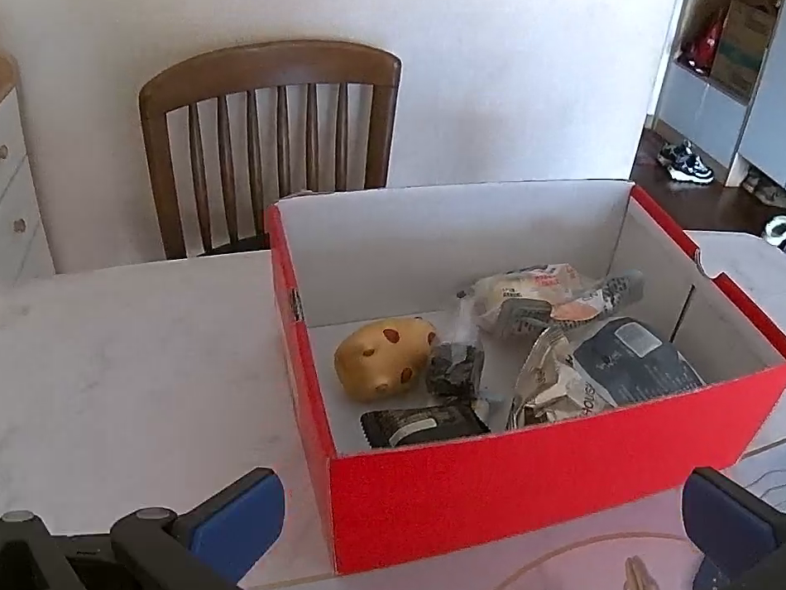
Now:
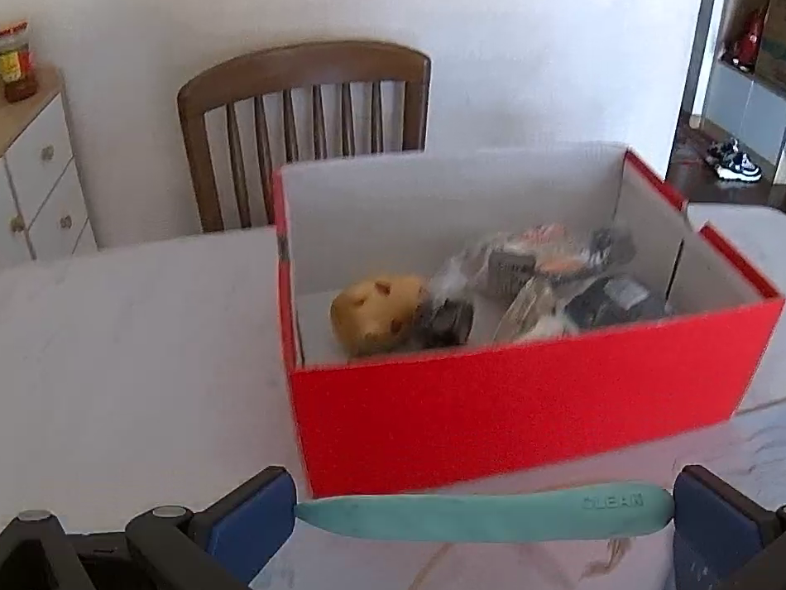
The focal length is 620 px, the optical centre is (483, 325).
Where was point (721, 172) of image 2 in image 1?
[673, 173]
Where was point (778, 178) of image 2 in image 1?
[731, 180]
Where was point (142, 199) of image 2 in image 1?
[97, 200]
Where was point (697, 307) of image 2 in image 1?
[711, 359]
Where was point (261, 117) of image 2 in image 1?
[224, 117]
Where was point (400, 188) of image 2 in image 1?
[403, 223]
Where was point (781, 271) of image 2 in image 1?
[768, 303]
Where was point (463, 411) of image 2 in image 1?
[499, 484]
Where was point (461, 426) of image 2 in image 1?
[494, 497]
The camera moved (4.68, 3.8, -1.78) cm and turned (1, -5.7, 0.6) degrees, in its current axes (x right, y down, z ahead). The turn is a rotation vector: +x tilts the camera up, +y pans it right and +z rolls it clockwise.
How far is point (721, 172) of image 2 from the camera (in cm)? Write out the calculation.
In image 1: (673, 173)
Lens distortion: too large to triangulate
Estimated depth ≈ 252.1 cm
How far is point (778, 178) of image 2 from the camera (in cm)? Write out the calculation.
In image 1: (731, 180)
Lens distortion: too large to triangulate
Estimated depth ≈ 256.2 cm
